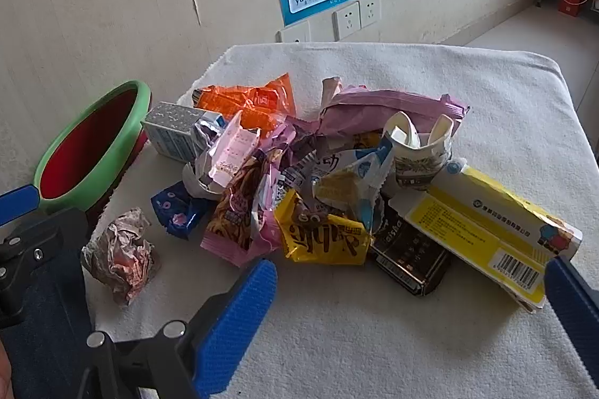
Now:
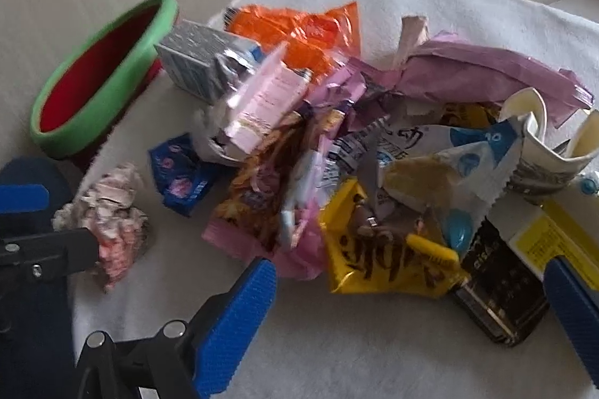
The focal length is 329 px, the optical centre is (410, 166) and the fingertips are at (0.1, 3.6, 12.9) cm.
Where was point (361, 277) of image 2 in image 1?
[305, 251]
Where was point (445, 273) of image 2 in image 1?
[358, 239]
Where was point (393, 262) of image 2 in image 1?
[325, 238]
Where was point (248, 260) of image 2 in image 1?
[239, 263]
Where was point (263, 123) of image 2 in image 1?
[232, 167]
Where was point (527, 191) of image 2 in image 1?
[413, 182]
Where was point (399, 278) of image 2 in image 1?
[331, 249]
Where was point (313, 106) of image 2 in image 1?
[264, 151]
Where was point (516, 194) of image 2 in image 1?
[406, 187]
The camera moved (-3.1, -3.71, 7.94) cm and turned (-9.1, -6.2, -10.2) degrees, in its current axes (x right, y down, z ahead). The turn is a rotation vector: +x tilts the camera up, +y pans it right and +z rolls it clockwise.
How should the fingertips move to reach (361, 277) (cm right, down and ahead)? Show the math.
Match in image 1: (305, 251)
Lens distortion: small
Without the rotation = (305, 251) rotated by (9.1, 6.2, 10.2) degrees = (337, 180)
Shift in y = 180 - 277 = -97 px
Pixels from centre = 180 - 166 = 14 px
Depth = (focal length * move down - pixels from centre * move ahead) / shift = (329 * (-3.71) - 14 * 7.94) / (-97) = (-1220.59 - 111.16) / (-97) = -1331.75 / (-97) = 13.7 cm
Right of the camera ≈ -2.2 cm
Down from the camera ≈ 4.9 cm
From the fingertips = (right, down, depth) - fingertips = (-2.2, 4.9, 13.7) - (0.1, 3.6, 12.9) = (-2.3, 1.3, 0.8) cm
Between the fingers? maybe
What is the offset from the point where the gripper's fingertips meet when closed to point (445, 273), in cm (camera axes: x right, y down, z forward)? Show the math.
Match in image 1: (358, 239)
Lens distortion: small
Without the rotation = (358, 239) rotated by (9.1, 6.2, 10.2) degrees = (387, 178)
Shift in y = 178 - 273 = -95 px
Pixels from centre = 178 - 166 = 12 px
Depth = (focal length * move down - pixels from centre * move ahead) / shift = (329 * (-3.71) - 12 * 7.94) / (-95) = (-1220.59 - 95.28) / (-95) = -1315.87 / (-95) = 13.9 cm
Right of the camera ≈ 1.5 cm
Down from the camera ≈ 4.8 cm
From the fingertips = (right, down, depth) - fingertips = (1.5, 4.8, 13.9) - (0.1, 3.6, 12.9) = (1.4, 1.2, 1.0) cm
Between the fingers? maybe
